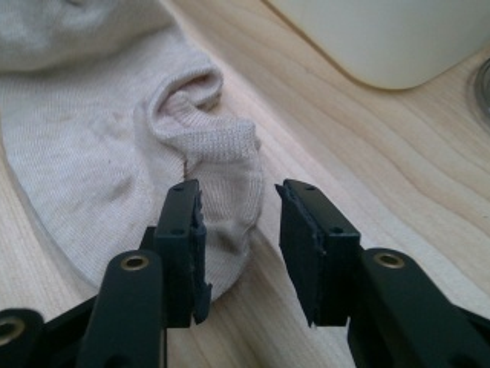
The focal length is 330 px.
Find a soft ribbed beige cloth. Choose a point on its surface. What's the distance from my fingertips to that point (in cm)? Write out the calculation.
Where the fingertips would meet: pixel (238, 203), depth ~ 11.2 cm
Soft ribbed beige cloth: pixel (106, 88), depth ~ 13.2 cm
Ahead = object depth - fingertip depth = 13.2 - 11.2 = 2.0 cm
Right of the fingertips ~ -5.1 cm
Down from the fingertips ~ -4.5 cm
Total distance = sqrt(ahead**2 + right**2 + down**2) = sqrt(2.0**2 + (-5.1)**2 + (-4.5)**2) = 7.1 cm
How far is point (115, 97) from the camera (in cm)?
13.0
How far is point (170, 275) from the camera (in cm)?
6.7
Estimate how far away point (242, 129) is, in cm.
9.7
